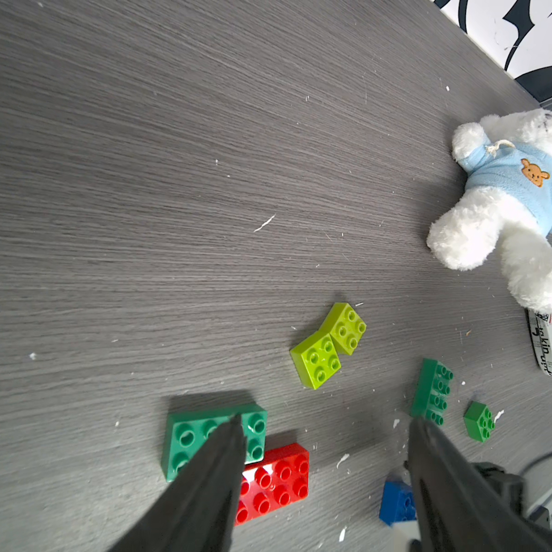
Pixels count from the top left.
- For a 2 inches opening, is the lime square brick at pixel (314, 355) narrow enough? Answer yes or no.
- Yes
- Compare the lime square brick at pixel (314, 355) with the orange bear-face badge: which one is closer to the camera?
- The lime square brick
